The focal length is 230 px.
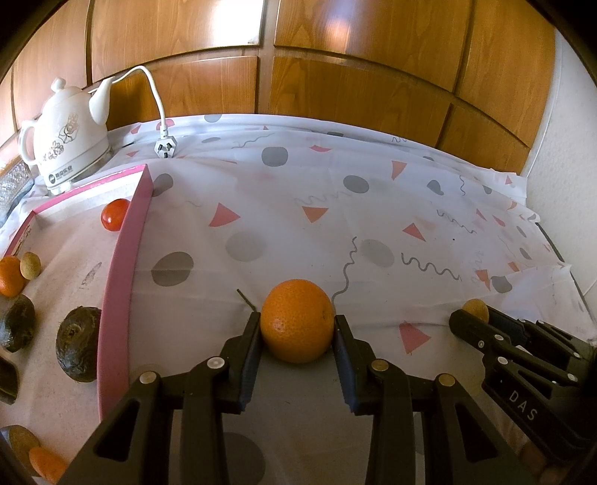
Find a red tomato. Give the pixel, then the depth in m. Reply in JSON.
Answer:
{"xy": [115, 213], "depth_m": 0.136}

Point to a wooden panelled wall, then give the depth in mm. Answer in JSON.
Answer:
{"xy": [336, 75], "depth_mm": 297}

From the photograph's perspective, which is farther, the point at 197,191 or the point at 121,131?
the point at 121,131

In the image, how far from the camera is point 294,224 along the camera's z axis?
18.5cm

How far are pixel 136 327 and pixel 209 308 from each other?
0.047 meters

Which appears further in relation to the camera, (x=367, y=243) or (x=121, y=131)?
(x=121, y=131)

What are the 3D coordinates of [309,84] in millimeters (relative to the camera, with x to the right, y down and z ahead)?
(23, -303, 310)

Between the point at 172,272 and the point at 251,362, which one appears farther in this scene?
the point at 172,272

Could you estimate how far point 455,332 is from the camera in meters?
0.128

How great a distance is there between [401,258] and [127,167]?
303mm

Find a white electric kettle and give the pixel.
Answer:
(67, 146)

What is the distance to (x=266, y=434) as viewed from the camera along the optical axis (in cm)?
8.0

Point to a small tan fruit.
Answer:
(30,265)

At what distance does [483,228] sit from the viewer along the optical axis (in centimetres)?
24.3

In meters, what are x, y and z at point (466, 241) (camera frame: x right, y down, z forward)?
(0.197, -0.021, 0.212)

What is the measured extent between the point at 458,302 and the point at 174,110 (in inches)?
19.67

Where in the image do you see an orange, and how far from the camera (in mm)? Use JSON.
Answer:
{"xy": [297, 321], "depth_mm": 96}

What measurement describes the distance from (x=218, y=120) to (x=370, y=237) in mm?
307

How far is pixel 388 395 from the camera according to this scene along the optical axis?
6.0 cm

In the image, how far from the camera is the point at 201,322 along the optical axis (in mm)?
115

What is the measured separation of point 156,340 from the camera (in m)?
0.101

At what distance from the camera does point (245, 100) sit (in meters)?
0.324

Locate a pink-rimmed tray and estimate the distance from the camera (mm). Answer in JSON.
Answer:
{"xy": [127, 246], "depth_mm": 119}
